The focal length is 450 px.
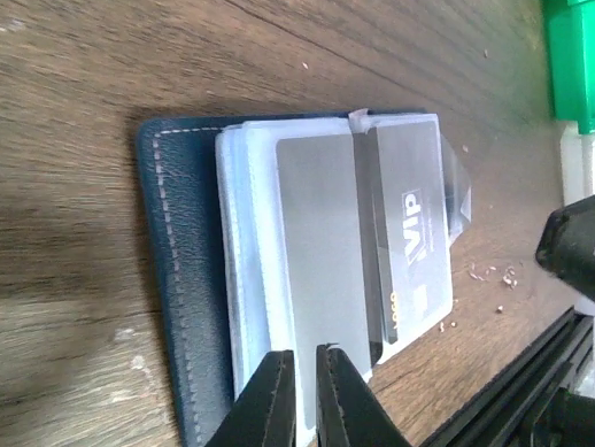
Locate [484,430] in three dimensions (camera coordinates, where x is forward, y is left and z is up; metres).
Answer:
(0.315, -0.131, -0.145)

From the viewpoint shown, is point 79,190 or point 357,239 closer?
point 79,190

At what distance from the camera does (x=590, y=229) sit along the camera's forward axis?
11.2cm

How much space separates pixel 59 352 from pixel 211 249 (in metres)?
0.041

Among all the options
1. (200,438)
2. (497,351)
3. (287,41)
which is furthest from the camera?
(497,351)

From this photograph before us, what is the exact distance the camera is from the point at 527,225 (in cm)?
38.3

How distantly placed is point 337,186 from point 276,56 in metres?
0.046

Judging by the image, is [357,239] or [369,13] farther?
[369,13]

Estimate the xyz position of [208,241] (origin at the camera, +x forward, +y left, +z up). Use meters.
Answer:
(0.115, 0.023, -0.005)

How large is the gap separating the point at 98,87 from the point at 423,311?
0.505 ft

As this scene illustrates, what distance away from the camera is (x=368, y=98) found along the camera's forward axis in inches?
7.26

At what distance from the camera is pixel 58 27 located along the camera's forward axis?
0.302ft

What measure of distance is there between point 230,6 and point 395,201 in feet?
0.300

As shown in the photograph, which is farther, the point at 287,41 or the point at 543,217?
the point at 543,217

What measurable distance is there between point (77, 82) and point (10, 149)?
0.066ft

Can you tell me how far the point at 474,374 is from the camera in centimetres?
29.1

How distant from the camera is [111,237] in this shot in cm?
10.3

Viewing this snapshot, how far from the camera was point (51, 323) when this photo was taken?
0.093 m

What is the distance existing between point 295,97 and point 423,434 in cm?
18.4

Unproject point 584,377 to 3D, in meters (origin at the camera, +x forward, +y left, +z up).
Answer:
(0.613, -0.394, -0.212)

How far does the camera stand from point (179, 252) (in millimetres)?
109

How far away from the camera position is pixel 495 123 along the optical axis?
31.2cm

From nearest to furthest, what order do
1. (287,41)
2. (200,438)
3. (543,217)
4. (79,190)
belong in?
1. (79,190)
2. (200,438)
3. (287,41)
4. (543,217)
